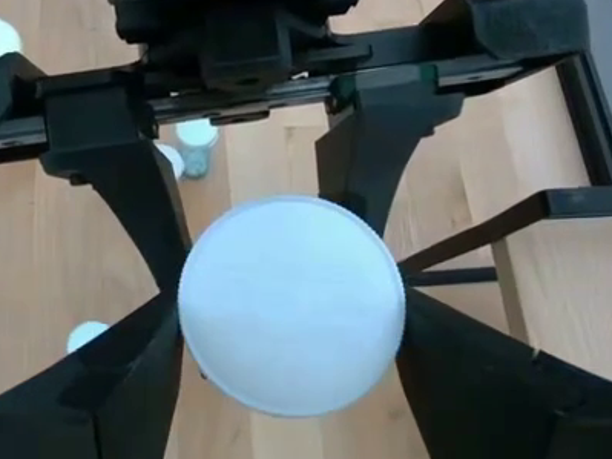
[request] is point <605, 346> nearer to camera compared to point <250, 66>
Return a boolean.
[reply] False
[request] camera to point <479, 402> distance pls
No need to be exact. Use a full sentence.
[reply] Relative to the camera, point <479, 402> sits at a depth of 77 mm.
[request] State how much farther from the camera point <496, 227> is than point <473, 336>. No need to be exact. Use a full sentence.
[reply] Subtracting the depth of point <473, 336> from that of point <496, 227> gives 154 mm.
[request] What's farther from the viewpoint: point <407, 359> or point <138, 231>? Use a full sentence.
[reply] Comparing how far point <407, 359> and point <138, 231> are from the camera, the farther is point <138, 231>.
